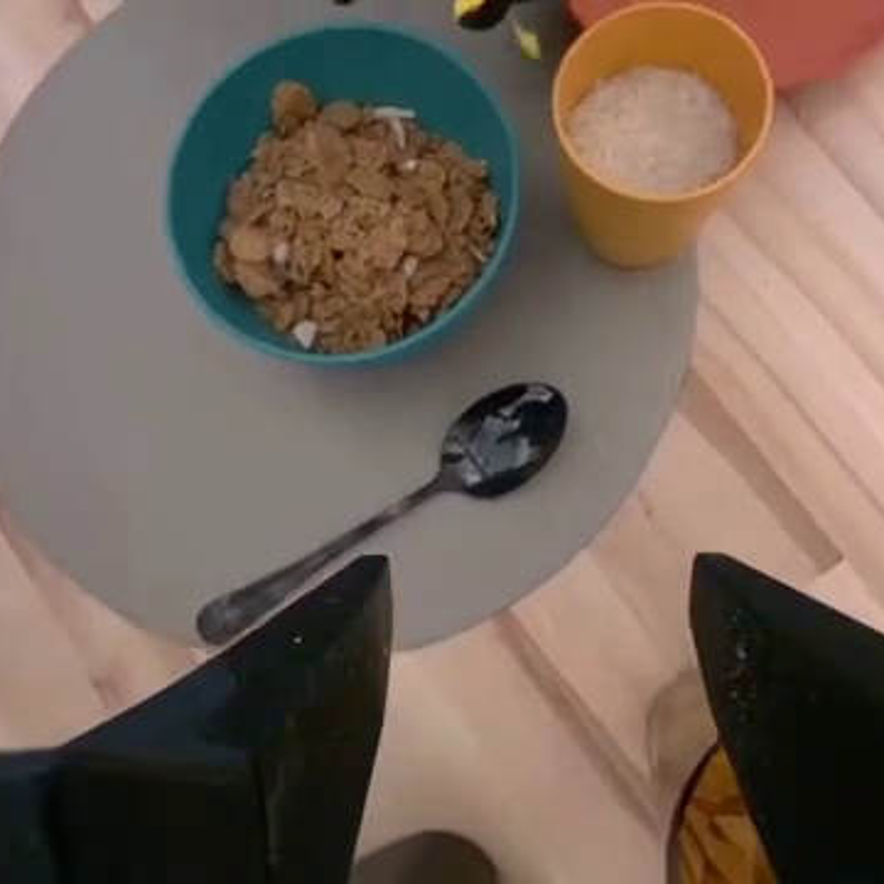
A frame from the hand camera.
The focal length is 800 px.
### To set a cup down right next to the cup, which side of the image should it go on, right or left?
Right.

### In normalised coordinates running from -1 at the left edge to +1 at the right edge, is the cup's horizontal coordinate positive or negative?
Positive.

